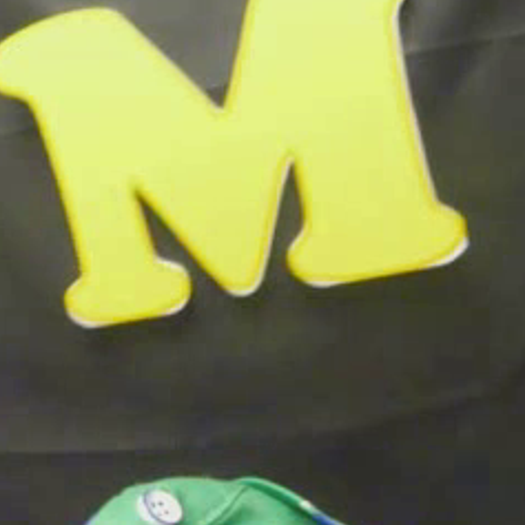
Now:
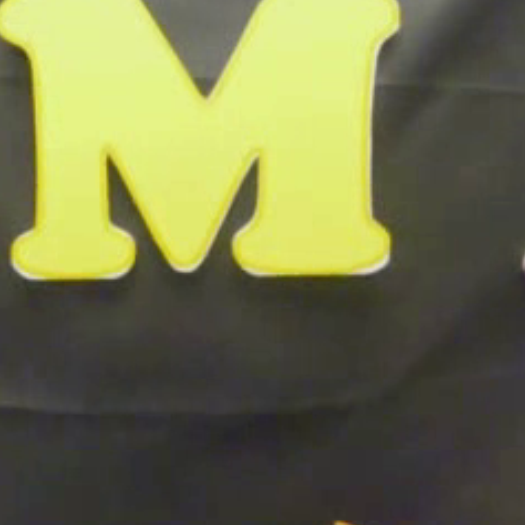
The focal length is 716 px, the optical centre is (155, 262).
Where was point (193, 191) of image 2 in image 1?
[233, 209]
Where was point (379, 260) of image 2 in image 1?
[456, 246]
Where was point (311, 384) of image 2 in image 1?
[421, 386]
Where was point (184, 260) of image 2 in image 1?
[241, 282]
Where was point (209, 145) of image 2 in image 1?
[237, 156]
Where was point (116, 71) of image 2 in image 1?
[121, 100]
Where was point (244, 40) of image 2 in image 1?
[246, 38]
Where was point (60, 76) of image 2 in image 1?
[66, 118]
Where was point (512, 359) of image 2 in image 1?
out of view
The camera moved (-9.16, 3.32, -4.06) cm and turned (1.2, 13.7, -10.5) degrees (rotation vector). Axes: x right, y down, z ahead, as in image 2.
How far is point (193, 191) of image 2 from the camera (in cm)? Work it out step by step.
In image 1: (233, 209)
Lens distortion: too large to triangulate
Depth ≈ 62.4 cm
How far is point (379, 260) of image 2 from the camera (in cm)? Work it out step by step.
In image 1: (456, 246)
Lens distortion: too large to triangulate
Depth ≈ 64.7 cm
